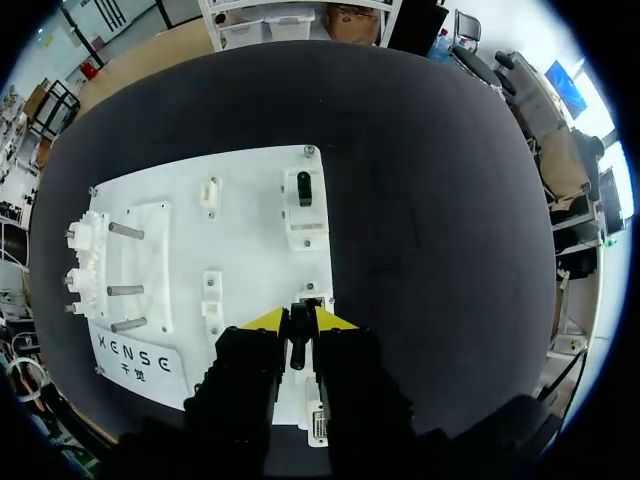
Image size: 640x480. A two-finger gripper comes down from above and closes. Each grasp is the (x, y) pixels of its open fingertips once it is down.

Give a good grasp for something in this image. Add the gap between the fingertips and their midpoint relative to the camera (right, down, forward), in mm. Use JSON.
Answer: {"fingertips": [[273, 184], [334, 189]], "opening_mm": 43, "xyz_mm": [-3, -33, 147]}

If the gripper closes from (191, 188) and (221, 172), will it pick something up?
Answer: No

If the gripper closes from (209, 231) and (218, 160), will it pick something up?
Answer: Yes

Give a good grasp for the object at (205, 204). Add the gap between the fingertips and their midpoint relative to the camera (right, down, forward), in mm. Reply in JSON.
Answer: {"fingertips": [[195, 195], [232, 197]], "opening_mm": 35, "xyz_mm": [-80, -32, 163]}

